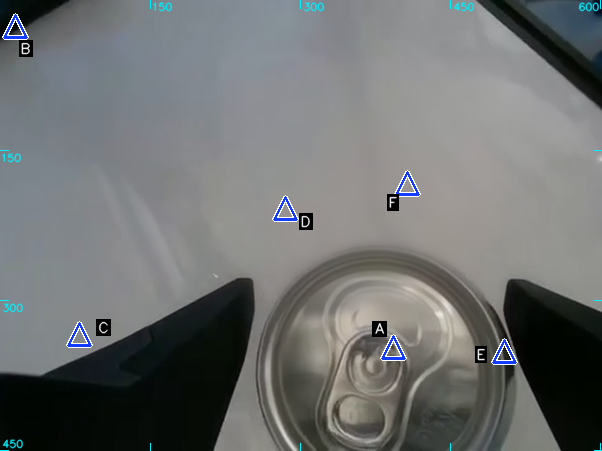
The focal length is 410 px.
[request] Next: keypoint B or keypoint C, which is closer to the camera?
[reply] keypoint C
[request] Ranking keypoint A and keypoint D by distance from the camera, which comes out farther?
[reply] keypoint D
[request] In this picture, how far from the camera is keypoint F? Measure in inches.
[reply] 9.1
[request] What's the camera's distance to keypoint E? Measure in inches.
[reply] 3.4
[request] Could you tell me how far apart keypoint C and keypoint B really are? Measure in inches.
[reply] 11.3
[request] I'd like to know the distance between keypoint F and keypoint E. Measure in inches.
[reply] 6.2
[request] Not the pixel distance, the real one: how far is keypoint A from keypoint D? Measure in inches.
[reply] 6.4
